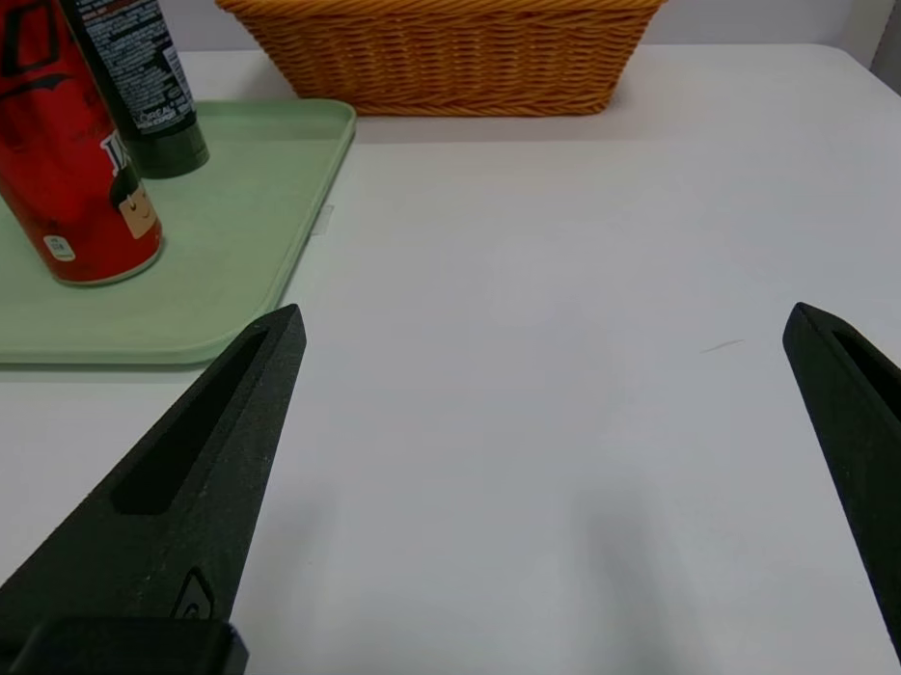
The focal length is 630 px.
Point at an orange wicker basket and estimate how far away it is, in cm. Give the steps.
Pixel: (399, 56)
Opposite edges: (270, 57), (628, 57)
Size in pixels = 628 - 270 = 358 px
Physical size ≈ 23.9 cm
Depth = focal length * physical size / size in pixels = 630 * 23.9 / 358 = 42.1 cm
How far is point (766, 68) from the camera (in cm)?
49.7
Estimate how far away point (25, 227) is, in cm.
27.9
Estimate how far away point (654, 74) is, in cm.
49.3
